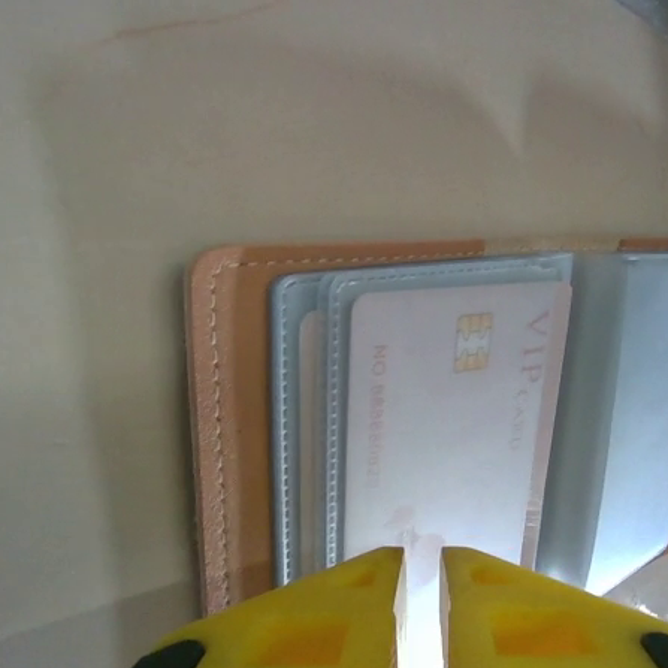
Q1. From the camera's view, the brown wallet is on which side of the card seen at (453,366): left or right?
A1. Left.

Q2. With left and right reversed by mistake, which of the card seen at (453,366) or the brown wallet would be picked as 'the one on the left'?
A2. The card.

